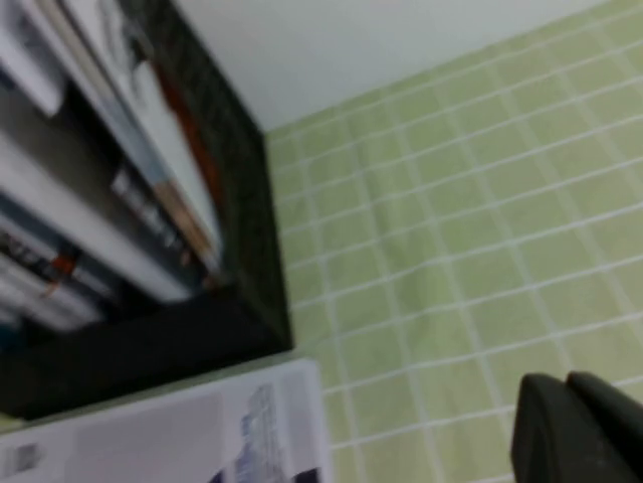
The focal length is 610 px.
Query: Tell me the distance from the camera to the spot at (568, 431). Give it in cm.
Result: 8.9 cm, roughly.
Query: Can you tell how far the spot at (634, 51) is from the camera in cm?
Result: It's 50.0 cm away.
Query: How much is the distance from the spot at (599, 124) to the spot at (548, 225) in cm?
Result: About 10.2 cm.
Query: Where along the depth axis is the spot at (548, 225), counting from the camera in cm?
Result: The camera is 43.4 cm from the spot at (548, 225).
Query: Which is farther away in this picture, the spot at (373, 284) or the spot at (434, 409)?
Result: The farther one is the spot at (373, 284).
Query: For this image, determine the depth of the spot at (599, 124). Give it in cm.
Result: The depth is 47.0 cm.
